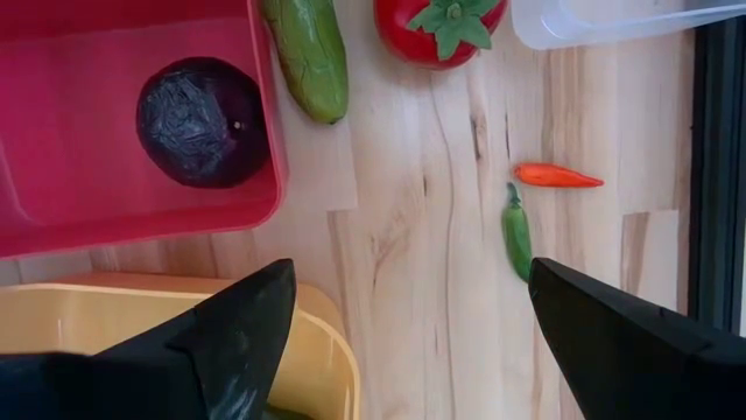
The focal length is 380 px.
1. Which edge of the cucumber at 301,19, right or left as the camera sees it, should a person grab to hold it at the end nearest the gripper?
right
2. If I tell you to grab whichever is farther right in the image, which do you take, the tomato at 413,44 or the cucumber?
the tomato
